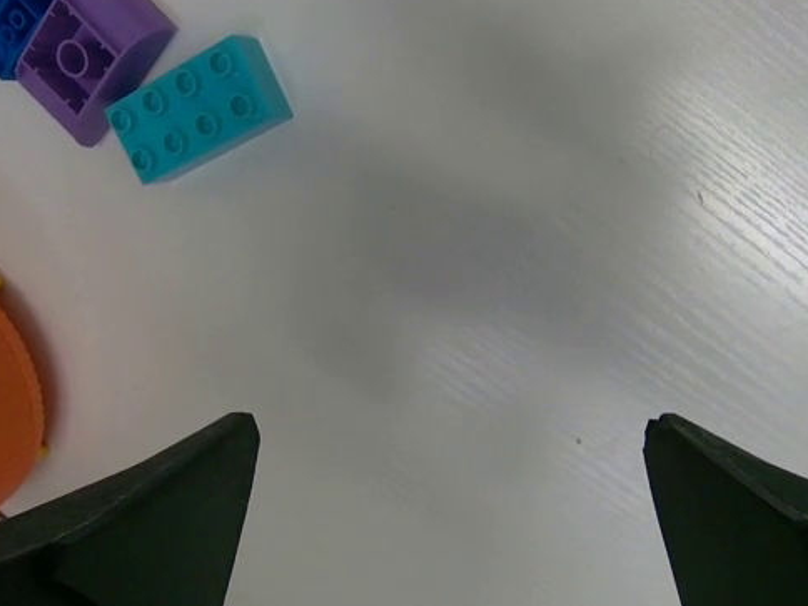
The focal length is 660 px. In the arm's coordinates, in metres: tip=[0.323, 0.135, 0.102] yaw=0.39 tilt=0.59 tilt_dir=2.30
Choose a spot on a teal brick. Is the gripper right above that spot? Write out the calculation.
Teal brick: pixel (221, 99)
Where the gripper would land: (516, 299)
Error right in the image: about -0.108 m
Error up in the image: about 0.075 m
Image right, in the arm's axes = (cos(yaw), sin(yaw)) = (cos(0.39), sin(0.39)) = (0.925, 0.380)
Image up, in the arm's axes = (-sin(yaw), cos(yaw)) = (-0.380, 0.925)
Move = error right * image right + error up * image up = -0.108 * (0.925, 0.380) + 0.075 * (-0.380, 0.925) = (-0.128, 0.028) m
Target = tip + move = (0.323, 0.135) + (-0.128, 0.028) = (0.195, 0.163) m
Distance to move = sqrt((-0.128)^2 + 0.028^2) = 0.131 m
Lined up (within 0.02 m)? 0.131 >= 0.02, so no
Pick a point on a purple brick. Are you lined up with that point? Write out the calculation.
Purple brick: pixel (102, 35)
Where the gripper would land: (516, 299)
Error right in the image: about -0.151 m
Error up in the image: about 0.098 m
Image right, in the arm's axes = (cos(yaw), sin(yaw)) = (cos(0.39), sin(0.39)) = (0.925, 0.380)
Image up, in the arm's axes = (-sin(yaw), cos(yaw)) = (-0.380, 0.925)
Move = error right * image right + error up * image up = -0.151 * (0.925, 0.380) + 0.098 * (-0.380, 0.925) = (-0.177, 0.033) m
Target = tip + move = (0.323, 0.135) + (-0.177, 0.033) = (0.146, 0.168) m
Distance to move = sqrt((-0.177)^2 + 0.033^2) = 0.180 m
Lined up (within 0.02 m)? 0.180 >= 0.02, so no
